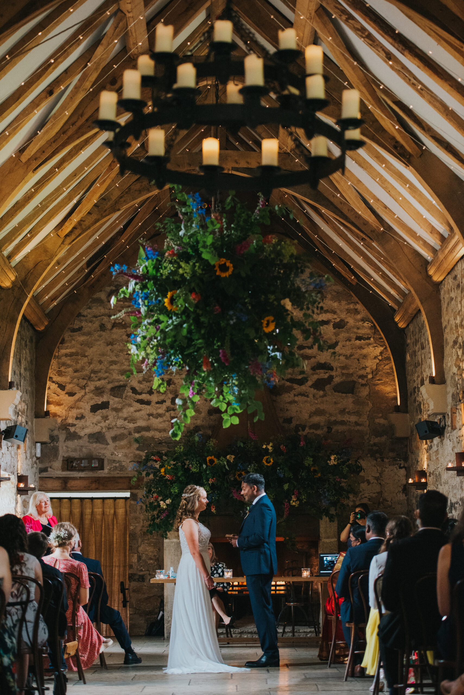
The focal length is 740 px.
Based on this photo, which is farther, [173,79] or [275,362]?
[275,362]

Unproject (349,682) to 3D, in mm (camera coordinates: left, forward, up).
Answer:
(-840, 5301, -2403)

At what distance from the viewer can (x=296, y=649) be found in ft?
25.7

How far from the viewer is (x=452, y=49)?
15.5 ft

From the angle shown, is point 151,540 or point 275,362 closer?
point 275,362

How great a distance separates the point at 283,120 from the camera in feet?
9.75

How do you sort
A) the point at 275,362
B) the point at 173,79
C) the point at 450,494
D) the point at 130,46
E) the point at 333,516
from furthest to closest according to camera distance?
the point at 333,516, the point at 450,494, the point at 130,46, the point at 275,362, the point at 173,79

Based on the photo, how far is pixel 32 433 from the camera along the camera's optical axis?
9.83 meters

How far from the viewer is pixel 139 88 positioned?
296 centimetres

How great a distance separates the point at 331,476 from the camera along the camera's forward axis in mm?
9281

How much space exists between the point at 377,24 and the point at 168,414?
6.24 meters

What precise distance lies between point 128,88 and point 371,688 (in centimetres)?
410

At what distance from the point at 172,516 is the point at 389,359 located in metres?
3.74

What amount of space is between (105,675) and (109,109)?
15.5 ft

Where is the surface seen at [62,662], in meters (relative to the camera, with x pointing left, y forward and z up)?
(1.19, 5.21, -2.22)

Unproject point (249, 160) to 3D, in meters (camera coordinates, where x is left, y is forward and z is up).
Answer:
(-0.19, 8.20, 2.08)

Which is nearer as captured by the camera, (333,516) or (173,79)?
(173,79)

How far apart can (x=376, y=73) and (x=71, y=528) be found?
14.5 ft

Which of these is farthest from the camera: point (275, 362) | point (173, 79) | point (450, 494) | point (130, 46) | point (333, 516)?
point (333, 516)

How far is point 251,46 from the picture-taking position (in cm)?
761

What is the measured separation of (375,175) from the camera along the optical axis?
7.24 meters

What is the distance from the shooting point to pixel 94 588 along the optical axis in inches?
249

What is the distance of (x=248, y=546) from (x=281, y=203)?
18.0 feet
